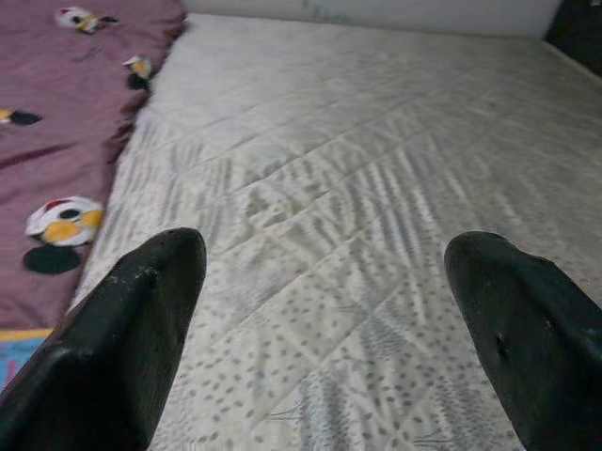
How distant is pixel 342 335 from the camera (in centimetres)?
43.1

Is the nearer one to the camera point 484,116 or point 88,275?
point 88,275

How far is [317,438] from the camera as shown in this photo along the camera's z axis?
0.35 meters

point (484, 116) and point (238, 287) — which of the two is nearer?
point (238, 287)

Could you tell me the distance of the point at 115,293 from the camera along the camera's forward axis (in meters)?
0.07

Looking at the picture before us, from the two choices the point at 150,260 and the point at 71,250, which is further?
the point at 71,250

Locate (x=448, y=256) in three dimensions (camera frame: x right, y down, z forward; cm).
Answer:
(4.0, 0.8, 10.6)

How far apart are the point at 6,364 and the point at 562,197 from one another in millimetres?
811

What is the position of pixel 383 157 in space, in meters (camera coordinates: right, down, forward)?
(0.144, -0.128, 0.701)

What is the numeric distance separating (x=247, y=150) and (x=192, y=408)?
1.444 ft

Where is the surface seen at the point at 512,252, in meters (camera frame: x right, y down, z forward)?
(0.044, 0.005, 0.082)

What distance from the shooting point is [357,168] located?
667 millimetres

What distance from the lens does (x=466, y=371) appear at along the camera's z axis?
16.24 inches

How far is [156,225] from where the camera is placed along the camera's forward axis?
53.0 centimetres

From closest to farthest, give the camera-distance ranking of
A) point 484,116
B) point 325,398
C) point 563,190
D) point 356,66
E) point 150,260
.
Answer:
1. point 150,260
2. point 325,398
3. point 563,190
4. point 484,116
5. point 356,66

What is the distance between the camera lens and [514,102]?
93.1 centimetres

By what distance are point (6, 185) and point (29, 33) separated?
1.821 feet

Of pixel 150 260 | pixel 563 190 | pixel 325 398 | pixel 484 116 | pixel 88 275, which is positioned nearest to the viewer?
pixel 150 260

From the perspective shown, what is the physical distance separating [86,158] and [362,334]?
48.0cm

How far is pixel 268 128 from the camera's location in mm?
735

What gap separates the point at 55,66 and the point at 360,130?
64.4 cm

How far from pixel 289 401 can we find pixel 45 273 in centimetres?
31.1

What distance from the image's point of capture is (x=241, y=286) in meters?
0.47
